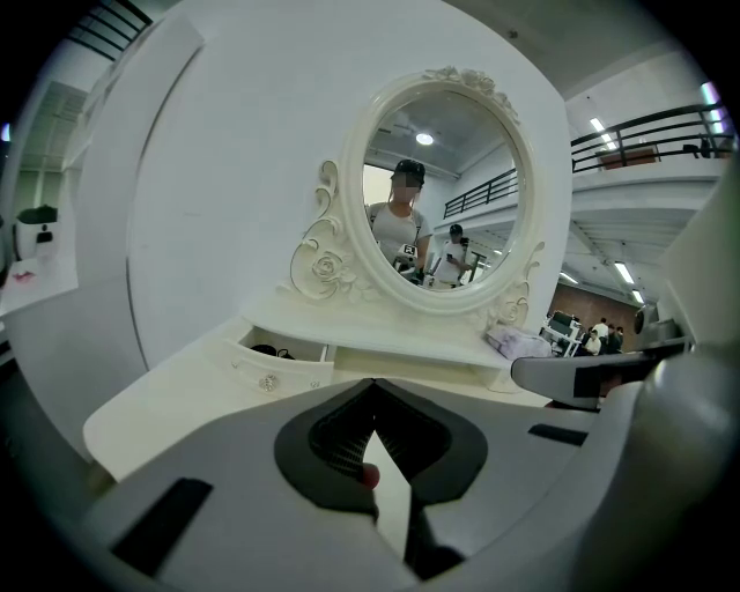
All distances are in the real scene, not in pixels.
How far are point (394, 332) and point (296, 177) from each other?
1.394ft

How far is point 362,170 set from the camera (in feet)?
1.05

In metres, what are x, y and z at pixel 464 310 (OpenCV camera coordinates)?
(0.228, 0.038, 0.400)

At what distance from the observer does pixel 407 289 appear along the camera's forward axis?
38.1 cm

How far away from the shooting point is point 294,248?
353mm

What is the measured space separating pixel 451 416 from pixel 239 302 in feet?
1.74

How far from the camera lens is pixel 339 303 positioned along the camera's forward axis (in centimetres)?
39.3

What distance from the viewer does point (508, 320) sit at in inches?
16.02

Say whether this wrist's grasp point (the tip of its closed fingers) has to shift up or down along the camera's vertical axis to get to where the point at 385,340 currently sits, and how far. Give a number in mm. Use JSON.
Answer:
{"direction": "down", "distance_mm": 31}

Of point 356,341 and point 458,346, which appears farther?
point 458,346

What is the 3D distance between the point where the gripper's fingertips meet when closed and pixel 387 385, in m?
0.01

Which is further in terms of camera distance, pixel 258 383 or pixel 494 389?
pixel 494 389

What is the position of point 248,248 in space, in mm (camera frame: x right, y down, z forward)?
(-314, -120, 382)

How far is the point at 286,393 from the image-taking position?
8.86 inches

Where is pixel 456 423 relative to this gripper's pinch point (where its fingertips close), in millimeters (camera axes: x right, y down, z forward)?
(26, -2, -53)

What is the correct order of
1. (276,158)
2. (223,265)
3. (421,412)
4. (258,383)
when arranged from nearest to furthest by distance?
(421,412)
(258,383)
(276,158)
(223,265)

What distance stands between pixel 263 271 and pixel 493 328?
2.042ft

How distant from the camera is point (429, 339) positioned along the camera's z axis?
14.69 inches

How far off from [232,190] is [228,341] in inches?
15.58

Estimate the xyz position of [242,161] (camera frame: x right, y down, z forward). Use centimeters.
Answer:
(-33.5, -34.6, 32.2)

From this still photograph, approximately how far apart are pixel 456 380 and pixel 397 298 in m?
0.25

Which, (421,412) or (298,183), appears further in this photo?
(298,183)

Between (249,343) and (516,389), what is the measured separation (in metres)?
0.60

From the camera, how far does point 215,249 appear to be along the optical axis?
0.38m

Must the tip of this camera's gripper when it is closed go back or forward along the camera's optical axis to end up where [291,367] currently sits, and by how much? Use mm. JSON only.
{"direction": "forward", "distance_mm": 109}

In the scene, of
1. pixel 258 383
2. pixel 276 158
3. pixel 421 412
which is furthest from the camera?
pixel 276 158

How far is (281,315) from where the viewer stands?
12.15 inches
